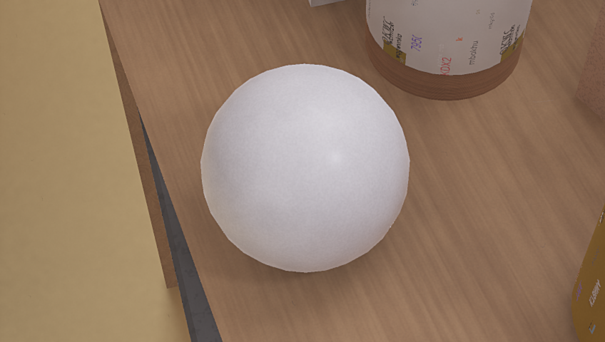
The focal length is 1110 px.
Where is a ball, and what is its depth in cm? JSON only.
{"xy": [304, 167], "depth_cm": 32.1}
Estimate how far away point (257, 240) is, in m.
0.334
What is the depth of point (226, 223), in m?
0.340
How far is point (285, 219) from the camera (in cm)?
32.6
